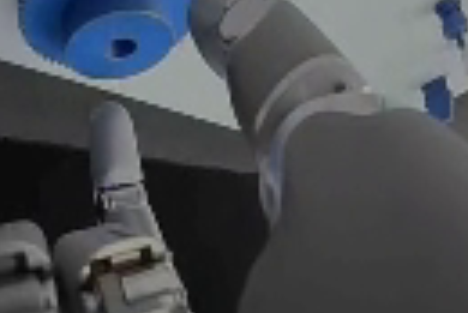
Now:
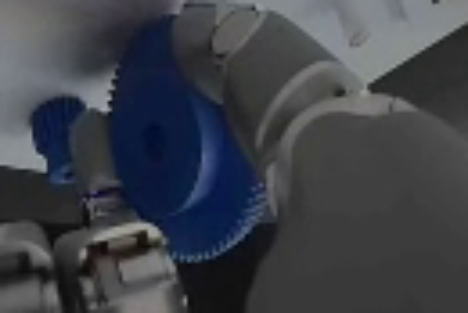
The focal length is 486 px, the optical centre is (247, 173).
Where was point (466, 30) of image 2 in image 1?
out of view
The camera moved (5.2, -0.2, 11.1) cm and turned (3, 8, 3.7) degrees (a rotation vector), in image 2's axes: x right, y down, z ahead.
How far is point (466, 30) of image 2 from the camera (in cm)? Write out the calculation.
Same point in image 1: out of view, so can't triangulate
Depth ≈ 27.7 cm
